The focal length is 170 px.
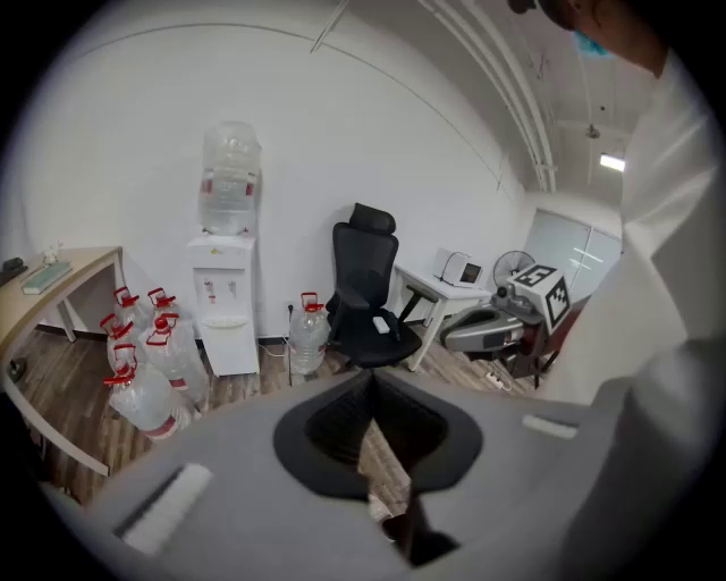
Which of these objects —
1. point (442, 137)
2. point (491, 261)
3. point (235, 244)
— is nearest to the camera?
point (235, 244)

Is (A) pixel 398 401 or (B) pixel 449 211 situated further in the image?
(B) pixel 449 211

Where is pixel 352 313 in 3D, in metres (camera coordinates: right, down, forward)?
(-0.090, 0.166, 1.166)

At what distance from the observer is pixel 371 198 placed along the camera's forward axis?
1.110m

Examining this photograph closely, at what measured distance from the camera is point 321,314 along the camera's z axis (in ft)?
3.531

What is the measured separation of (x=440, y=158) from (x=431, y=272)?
3.390ft

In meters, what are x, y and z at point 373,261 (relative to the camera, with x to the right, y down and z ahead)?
(0.060, -0.200, 1.199)

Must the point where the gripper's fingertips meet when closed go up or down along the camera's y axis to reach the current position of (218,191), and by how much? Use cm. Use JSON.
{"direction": "up", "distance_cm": 46.3}

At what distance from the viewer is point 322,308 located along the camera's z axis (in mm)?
1016

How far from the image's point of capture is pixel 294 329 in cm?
100.7

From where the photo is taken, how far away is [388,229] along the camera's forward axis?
3.884 ft

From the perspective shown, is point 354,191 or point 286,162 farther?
point 354,191

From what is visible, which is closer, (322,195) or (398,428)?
(398,428)

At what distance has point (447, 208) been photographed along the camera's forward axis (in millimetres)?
1455

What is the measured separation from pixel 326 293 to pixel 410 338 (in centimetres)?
69.7

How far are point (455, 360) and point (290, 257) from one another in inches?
74.93

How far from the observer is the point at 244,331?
814 millimetres

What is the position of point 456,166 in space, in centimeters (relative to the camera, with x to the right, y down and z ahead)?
(86.7, -117.5, 130.4)

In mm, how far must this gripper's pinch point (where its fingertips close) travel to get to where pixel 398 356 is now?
886

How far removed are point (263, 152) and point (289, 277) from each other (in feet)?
2.558

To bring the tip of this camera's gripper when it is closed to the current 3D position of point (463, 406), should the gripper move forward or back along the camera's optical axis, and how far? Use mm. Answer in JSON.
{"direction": "back", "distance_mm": 51}

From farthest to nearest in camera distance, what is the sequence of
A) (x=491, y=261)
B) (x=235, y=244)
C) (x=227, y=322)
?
(x=491, y=261)
(x=227, y=322)
(x=235, y=244)

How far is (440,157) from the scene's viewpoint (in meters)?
1.191

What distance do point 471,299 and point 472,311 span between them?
124.6cm

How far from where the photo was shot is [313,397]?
7.1 centimetres

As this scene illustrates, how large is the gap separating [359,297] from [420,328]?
1593 mm

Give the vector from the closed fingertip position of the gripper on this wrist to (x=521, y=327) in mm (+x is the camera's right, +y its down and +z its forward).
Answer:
(196, -4, 66)
